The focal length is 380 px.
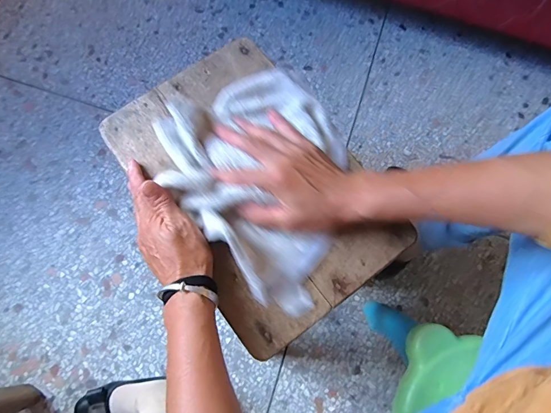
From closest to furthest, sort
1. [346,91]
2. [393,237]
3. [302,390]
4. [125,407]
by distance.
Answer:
[393,237] → [125,407] → [302,390] → [346,91]

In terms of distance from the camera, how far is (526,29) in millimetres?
807

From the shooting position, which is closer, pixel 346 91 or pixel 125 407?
pixel 125 407

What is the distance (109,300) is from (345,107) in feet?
2.03

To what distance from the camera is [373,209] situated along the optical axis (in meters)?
0.35

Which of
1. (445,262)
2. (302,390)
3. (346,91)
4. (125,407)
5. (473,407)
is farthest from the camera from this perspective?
(346,91)

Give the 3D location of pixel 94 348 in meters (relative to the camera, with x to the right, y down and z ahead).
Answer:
(-0.318, 0.250, 0.656)

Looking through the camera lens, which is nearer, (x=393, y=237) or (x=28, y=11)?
(x=393, y=237)

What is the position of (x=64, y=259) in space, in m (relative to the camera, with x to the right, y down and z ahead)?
(-0.397, 0.100, 0.700)

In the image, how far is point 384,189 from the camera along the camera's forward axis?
34.5 cm

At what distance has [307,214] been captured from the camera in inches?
13.87

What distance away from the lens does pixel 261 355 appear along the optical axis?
1.147ft

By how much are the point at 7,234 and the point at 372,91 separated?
2.646 ft

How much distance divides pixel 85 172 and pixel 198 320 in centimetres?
57.0

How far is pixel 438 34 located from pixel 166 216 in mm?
853

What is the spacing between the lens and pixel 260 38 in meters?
0.88

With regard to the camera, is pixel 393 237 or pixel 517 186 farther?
pixel 393 237

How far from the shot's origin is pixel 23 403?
57.7cm

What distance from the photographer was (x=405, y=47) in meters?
0.90

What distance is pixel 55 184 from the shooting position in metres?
0.74

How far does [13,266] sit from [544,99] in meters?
1.17

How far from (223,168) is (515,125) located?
765 millimetres

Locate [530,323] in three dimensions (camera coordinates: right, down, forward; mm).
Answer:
(239, 110, 362)
